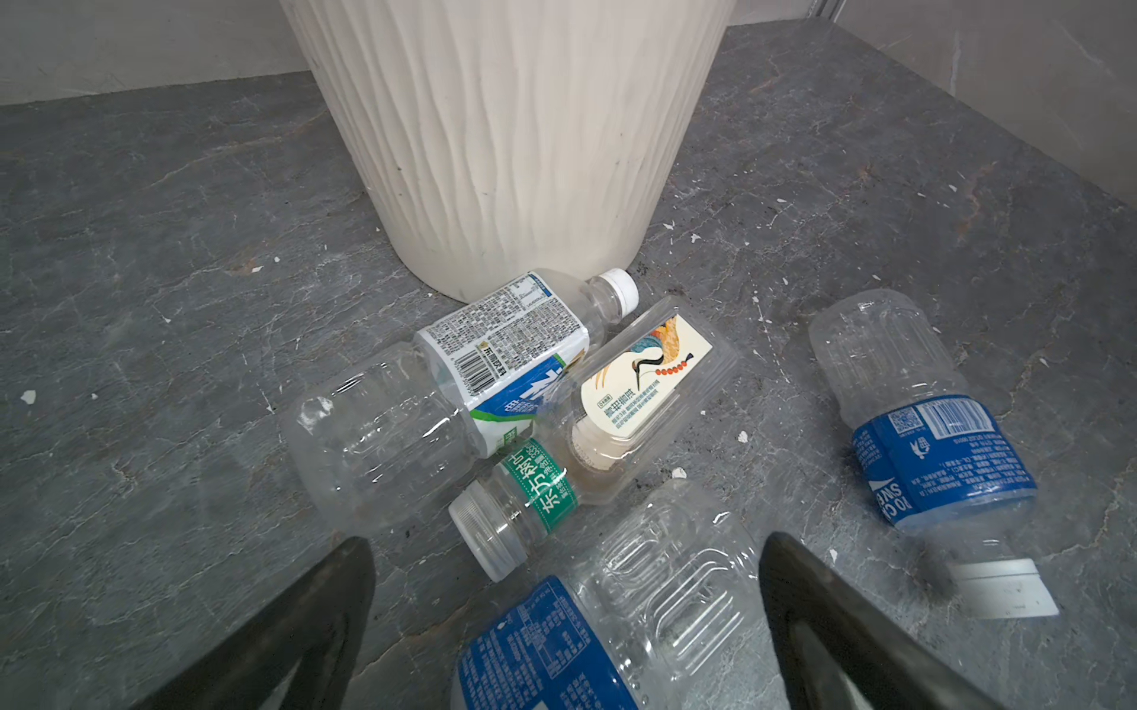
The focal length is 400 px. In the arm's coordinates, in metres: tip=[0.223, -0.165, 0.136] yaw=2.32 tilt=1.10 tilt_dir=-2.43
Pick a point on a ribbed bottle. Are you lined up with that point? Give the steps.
Ribbed bottle: at (646, 590)
Spot straight below the gripper: (551, 598)
Offset right in the image: about 0.036 m
Offset up in the image: about 0.002 m
Image right, in the arm's axes = (cos(yaw), sin(yaw)) = (cos(2.32), sin(2.32)) = (-0.681, 0.732)
Image up, in the arm's axes = (-sin(yaw), cos(yaw)) = (-0.732, -0.681)
Move = offset right * image right + offset up * image up = 0.036 * (-0.681, 0.732) + 0.002 * (-0.732, -0.681) = (-0.026, 0.025) m
Goal = tip + move = (0.223, -0.165) + (-0.026, 0.025) = (0.197, -0.140) m
Distance to move = sqrt((-0.026)^2 + 0.025^2) = 0.036 m
Lined up (within 0.02 m)? 0.036 >= 0.02, so no
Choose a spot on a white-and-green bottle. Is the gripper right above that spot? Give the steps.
White-and-green bottle: at (504, 344)
Spot straight below the gripper: (551, 598)
Offset right in the image: about -0.026 m
Offset up in the image: about 0.100 m
Image right, in the arm's axes = (cos(yaw), sin(yaw)) = (cos(2.32), sin(2.32)) = (-0.681, 0.732)
Image up, in the arm's axes = (-sin(yaw), cos(yaw)) = (-0.732, -0.681)
Move = offset right * image right + offset up * image up = -0.026 * (-0.681, 0.732) + 0.100 * (-0.732, -0.681) = (-0.055, -0.087) m
Goal = tip + move = (0.223, -0.165) + (-0.055, -0.087) = (0.168, -0.252) m
Distance to move = sqrt((-0.055)^2 + (-0.087)^2) = 0.103 m
Lined up (within 0.02 m)? 0.103 >= 0.02, so no
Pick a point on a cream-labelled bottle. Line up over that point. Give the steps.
Cream-labelled bottle: at (646, 380)
Spot straight below the gripper: (551, 598)
Offset right in the image: about 0.046 m
Offset up in the image: about 0.086 m
Image right, in the arm's axes = (cos(yaw), sin(yaw)) = (cos(2.32), sin(2.32)) = (-0.681, 0.732)
Image up, in the arm's axes = (-sin(yaw), cos(yaw)) = (-0.732, -0.681)
Move = offset right * image right + offset up * image up = 0.046 * (-0.681, 0.732) + 0.086 * (-0.732, -0.681) = (-0.094, -0.025) m
Goal = tip + move = (0.223, -0.165) + (-0.094, -0.025) = (0.129, -0.190) m
Distance to move = sqrt((-0.094)^2 + (-0.025)^2) = 0.097 m
Lined up already (within 0.02 m)? 0.097 >= 0.02, so no
